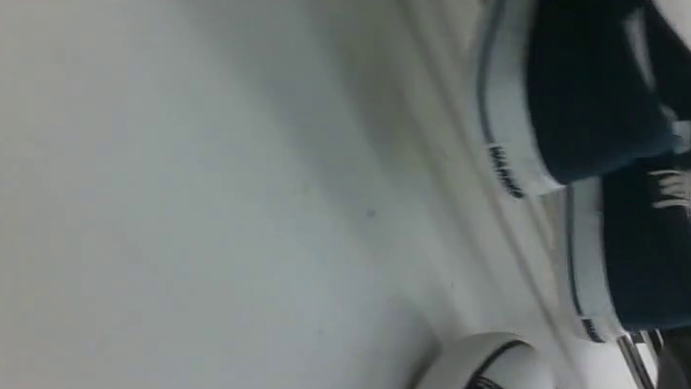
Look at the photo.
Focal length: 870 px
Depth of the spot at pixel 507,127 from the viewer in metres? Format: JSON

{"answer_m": 0.346}

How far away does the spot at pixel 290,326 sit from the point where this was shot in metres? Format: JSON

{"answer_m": 0.365}

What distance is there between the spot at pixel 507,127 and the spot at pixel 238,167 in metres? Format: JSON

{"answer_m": 0.110}

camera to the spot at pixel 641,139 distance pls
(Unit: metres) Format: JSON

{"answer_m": 0.331}

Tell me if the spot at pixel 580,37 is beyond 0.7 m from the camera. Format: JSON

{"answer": false}

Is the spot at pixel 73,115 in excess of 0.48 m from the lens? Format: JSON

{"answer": false}

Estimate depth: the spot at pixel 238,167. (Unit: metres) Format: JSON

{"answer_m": 0.355}

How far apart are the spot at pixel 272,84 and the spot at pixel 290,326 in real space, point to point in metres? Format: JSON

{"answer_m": 0.109}

